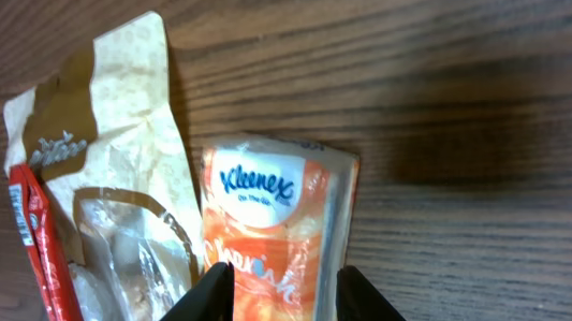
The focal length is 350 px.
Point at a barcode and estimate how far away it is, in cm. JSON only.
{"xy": [14, 189], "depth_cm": 18.4}
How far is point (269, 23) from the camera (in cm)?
13.0
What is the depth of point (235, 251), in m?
0.126
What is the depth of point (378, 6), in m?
0.111
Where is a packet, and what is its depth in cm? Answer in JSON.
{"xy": [278, 183], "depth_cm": 11.2}
